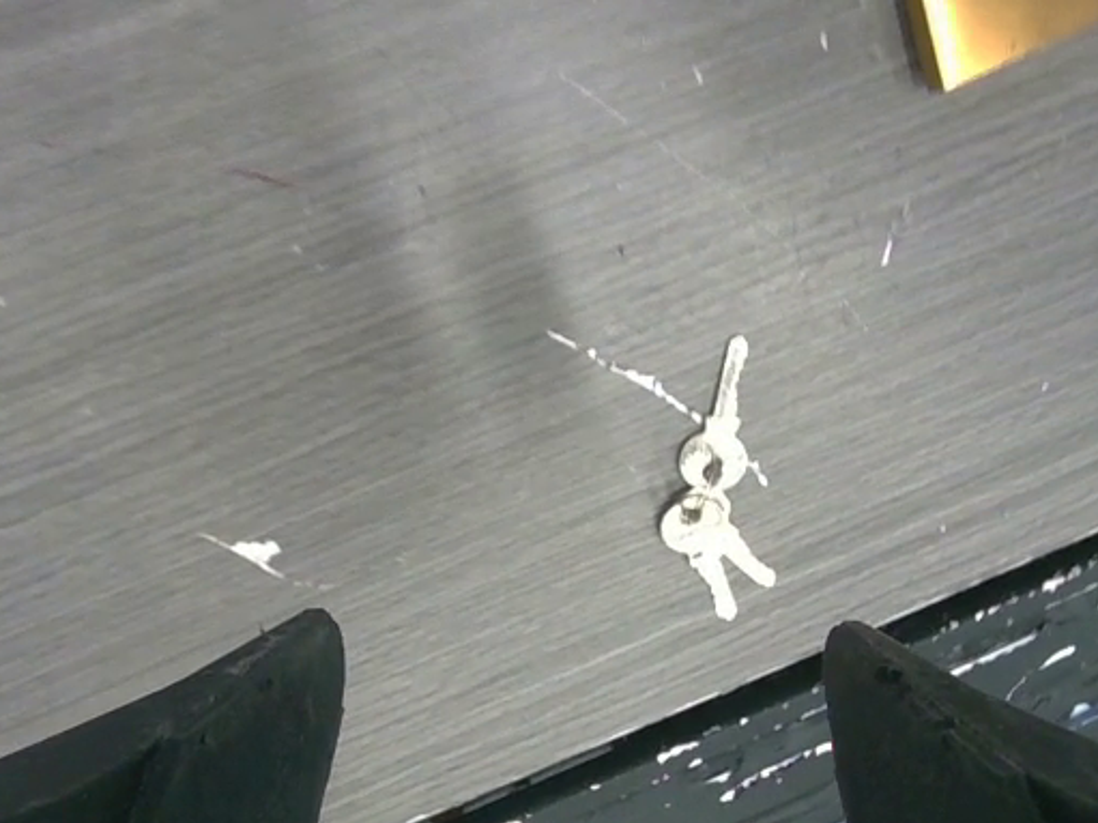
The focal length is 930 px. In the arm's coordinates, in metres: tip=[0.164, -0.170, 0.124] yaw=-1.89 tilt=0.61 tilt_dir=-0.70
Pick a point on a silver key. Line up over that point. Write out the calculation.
Silver key: at (699, 531)
Going straight down, the gripper lands at: (481, 468)
Error right in the picture ≈ 0.062 m
Error up in the picture ≈ -0.022 m
Picture right, in the arm's axes = (cos(yaw), sin(yaw)) = (cos(-1.89), sin(-1.89)) = (-0.314, -0.949)
Picture up, in the arm's axes = (-sin(yaw), cos(yaw)) = (0.949, -0.314)
Move = error right × picture right + error up × picture up = 0.062 × (-0.314, -0.949) + (-0.022) × (0.949, -0.314) = (-0.040, -0.052) m
Goal = tip + move = (0.164, -0.170) + (-0.040, -0.052) = (0.124, -0.222) m
Length of the move = √((-0.040)² + (-0.052)²) = 0.066 m
Lined up before moving (within 0.02 m)? 0.066 ≥ 0.02, so no
